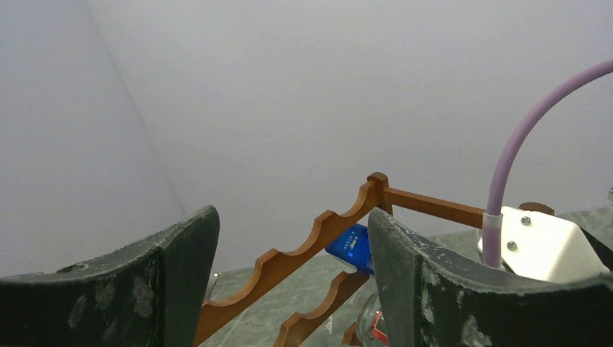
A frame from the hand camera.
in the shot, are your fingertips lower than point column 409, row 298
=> No.
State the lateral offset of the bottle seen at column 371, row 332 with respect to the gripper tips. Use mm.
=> Roughly 102 millimetres to the right.
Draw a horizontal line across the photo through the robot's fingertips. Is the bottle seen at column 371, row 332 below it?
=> Yes.
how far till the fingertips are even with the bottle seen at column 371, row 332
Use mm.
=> The bottle seen at column 371, row 332 is 30 millimetres ahead.
